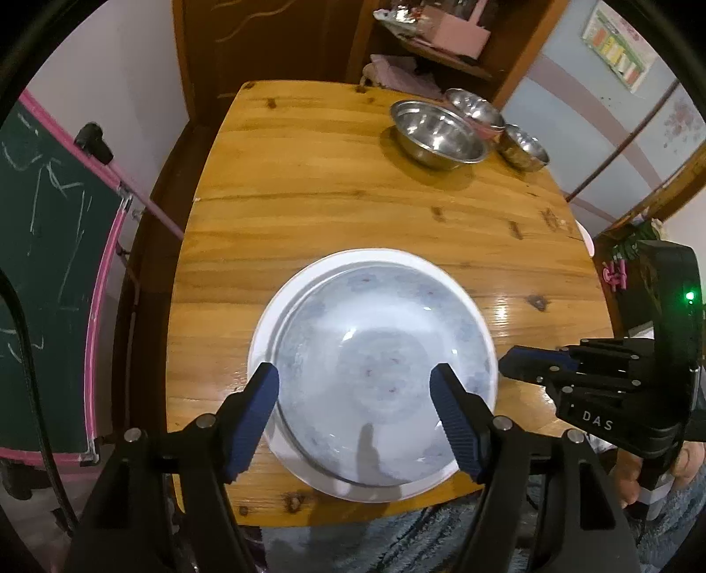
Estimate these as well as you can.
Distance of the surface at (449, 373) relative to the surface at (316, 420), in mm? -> The real-world distance between the surface at (316, 420) and the surface at (449, 373) is approximately 127 mm.
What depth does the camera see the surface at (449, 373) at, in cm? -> Relative to the camera, the surface at (449, 373) sits at a depth of 10.5 cm.
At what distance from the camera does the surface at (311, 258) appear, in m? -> The surface at (311, 258) lies at roughly 0.261 m from the camera.
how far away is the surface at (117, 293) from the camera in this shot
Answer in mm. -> The surface at (117, 293) is at a depth of 694 mm.
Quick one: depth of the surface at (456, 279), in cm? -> The surface at (456, 279) has a depth from the camera of 28.4 cm.
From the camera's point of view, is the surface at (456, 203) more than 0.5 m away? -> No.
